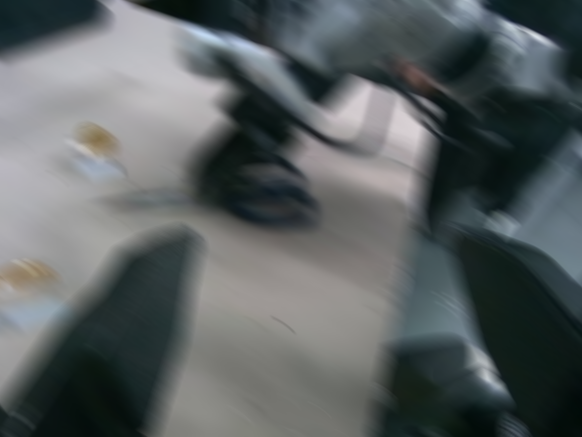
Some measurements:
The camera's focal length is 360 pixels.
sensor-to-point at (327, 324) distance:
24.0 cm.
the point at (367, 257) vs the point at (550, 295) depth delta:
22.7 cm.
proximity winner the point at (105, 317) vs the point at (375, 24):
The point at (105, 317).
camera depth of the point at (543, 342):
6.5 cm.
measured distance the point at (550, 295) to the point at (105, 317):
7.8 cm.
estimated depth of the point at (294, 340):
22.7 cm.
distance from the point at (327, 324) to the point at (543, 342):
18.3 cm.
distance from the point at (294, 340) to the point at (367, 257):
9.9 cm.
